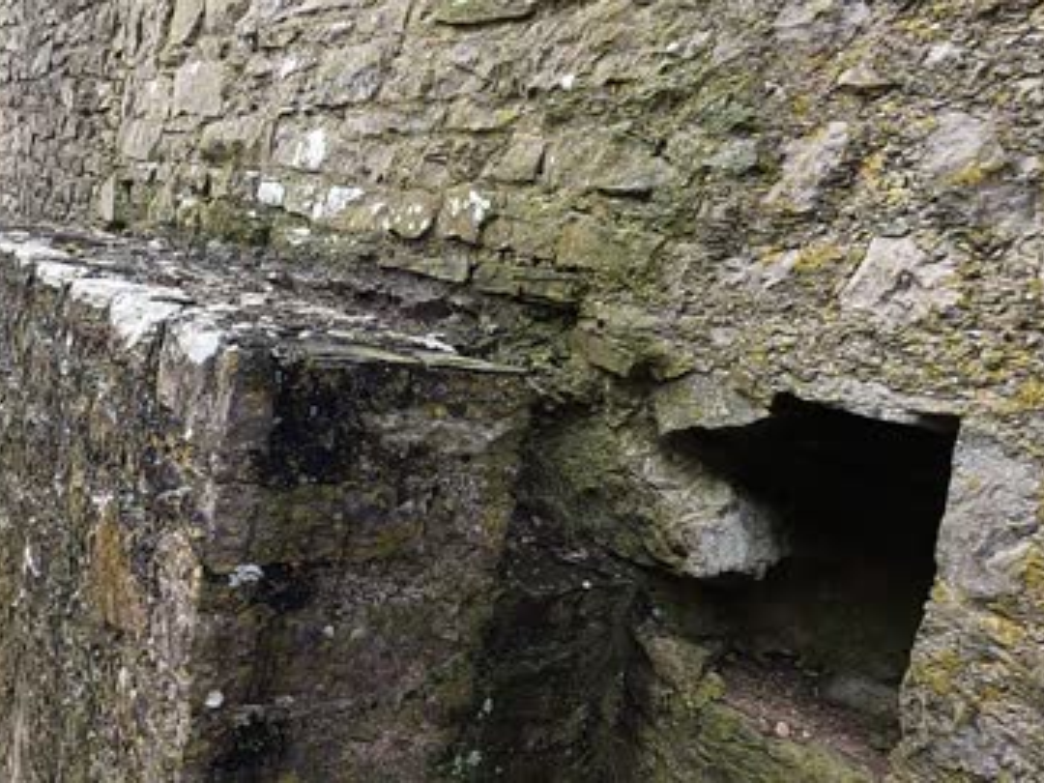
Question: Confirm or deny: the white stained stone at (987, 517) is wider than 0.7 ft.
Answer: nope

